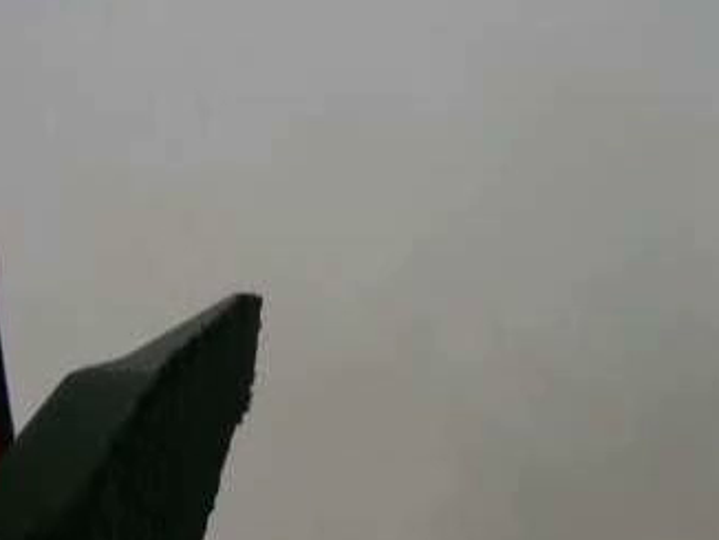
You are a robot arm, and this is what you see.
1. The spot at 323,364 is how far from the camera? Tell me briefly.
53.9cm.
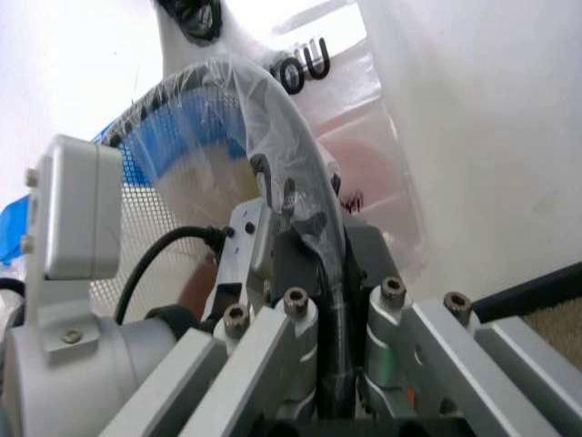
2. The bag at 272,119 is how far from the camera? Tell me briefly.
11.6cm.
